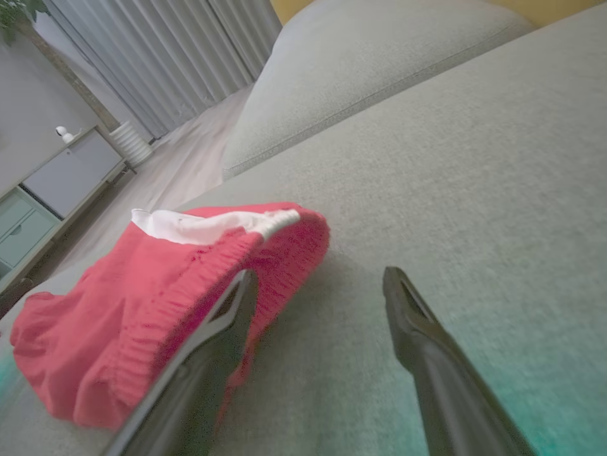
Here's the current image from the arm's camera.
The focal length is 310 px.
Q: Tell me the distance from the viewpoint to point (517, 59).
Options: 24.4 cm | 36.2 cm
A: 24.4 cm
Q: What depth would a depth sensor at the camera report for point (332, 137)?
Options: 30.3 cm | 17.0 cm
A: 30.3 cm
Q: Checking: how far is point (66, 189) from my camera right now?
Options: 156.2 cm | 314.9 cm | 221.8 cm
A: 221.8 cm
